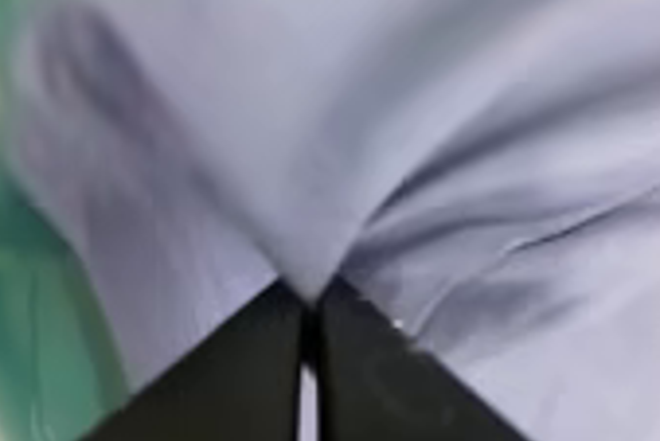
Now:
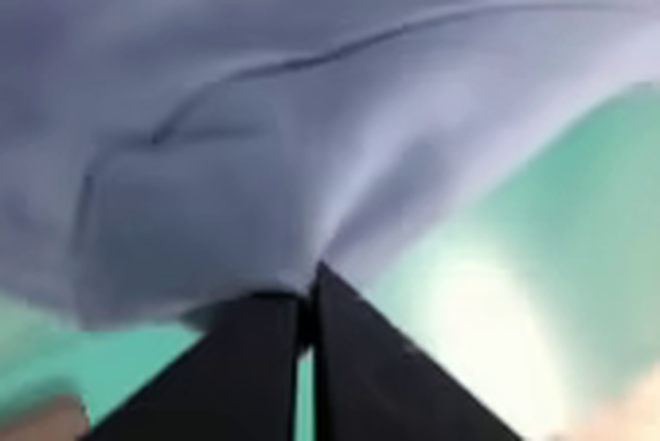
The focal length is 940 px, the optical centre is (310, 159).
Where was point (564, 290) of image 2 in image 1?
out of view
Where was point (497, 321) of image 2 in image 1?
out of view
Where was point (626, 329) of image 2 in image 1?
out of view
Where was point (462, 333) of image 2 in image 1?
out of view
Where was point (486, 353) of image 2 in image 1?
out of view
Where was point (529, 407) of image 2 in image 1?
out of view
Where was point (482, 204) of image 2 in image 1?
out of view
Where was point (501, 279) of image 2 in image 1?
out of view
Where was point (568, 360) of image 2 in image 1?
out of view
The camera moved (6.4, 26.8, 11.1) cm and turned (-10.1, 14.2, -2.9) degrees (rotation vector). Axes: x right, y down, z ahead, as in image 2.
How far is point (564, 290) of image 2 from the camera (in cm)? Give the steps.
Match in image 1: out of view, so can't triangulate
Depth by eye ≈ 46.7 cm
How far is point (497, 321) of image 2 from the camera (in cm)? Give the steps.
Match in image 1: out of view, so can't triangulate
Depth by eye ≈ 44.6 cm
